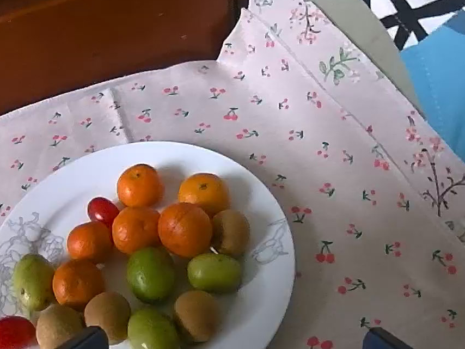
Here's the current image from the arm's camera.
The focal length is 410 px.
<question>If the image is split into two equal columns numbered 0 and 1 from the right, which holds the tangerine at (135, 225), column 1 or column 0?</question>
<answer>Column 1</answer>
<question>Is the horizontal gap from the tangerine at (135, 225) to the right edge bigger than half the image width?</question>
<answer>Yes</answer>
